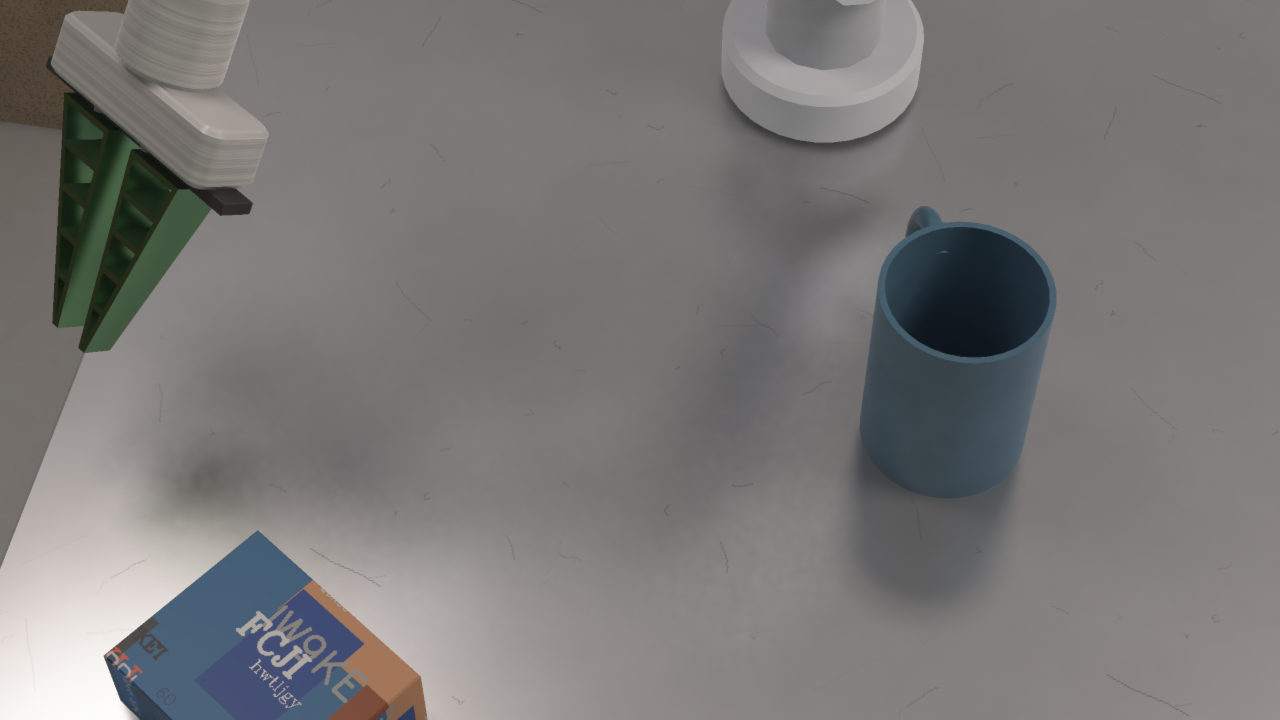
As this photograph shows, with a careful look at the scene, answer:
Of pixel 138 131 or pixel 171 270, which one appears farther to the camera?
pixel 171 270

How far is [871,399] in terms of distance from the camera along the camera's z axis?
1.080 m

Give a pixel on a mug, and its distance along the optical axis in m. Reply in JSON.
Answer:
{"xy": [942, 397], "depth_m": 1.034}

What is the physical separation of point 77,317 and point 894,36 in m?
0.439

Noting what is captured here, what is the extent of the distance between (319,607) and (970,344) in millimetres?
331

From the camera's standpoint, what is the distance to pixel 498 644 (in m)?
1.053

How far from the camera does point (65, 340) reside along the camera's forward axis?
83.78 inches

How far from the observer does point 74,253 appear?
1033 mm

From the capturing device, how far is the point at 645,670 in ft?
3.428

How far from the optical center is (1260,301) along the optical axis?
116.4 cm

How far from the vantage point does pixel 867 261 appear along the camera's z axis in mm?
1178

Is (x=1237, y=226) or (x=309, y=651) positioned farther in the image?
(x=1237, y=226)

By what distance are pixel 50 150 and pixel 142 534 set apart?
1.251 meters

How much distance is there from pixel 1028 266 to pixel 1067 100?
0.713 ft

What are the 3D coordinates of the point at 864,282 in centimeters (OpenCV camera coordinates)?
(11.0, -3.8, 117.0)

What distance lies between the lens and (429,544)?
1083mm

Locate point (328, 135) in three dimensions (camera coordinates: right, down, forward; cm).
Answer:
(-16.1, -11.6, 122.6)

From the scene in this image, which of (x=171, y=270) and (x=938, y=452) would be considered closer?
(x=938, y=452)
